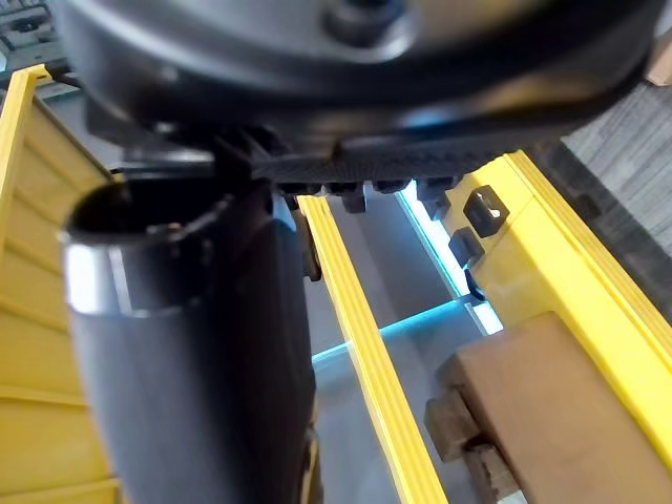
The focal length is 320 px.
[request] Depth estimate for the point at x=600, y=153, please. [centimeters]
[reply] ~84 centimeters
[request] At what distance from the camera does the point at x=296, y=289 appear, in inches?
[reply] ~3 inches
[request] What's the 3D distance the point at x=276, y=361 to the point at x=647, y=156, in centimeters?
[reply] ~102 centimeters
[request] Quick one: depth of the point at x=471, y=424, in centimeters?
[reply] ~76 centimeters
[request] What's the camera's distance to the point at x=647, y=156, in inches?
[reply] ~29 inches
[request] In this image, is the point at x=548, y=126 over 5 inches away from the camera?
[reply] no
